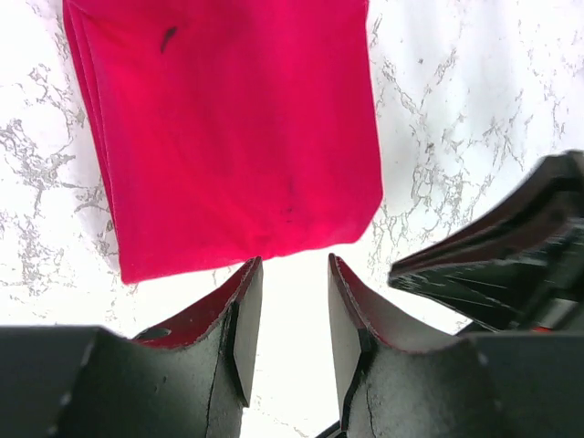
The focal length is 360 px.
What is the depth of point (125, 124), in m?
0.231
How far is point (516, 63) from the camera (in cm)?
38.5
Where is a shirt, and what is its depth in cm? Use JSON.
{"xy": [228, 137], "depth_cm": 25.3}
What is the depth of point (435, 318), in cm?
40.8
